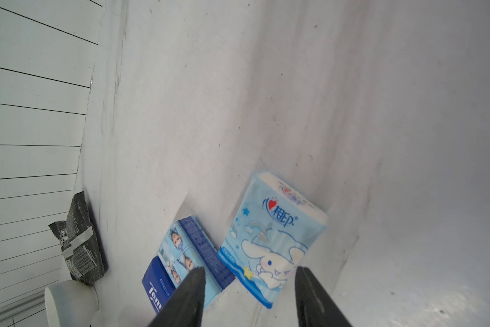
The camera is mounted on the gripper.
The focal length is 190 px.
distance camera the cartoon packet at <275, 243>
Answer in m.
That's 0.118m.
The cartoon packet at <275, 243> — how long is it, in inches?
It's 2.8in long.
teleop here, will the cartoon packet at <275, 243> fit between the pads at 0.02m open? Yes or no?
no
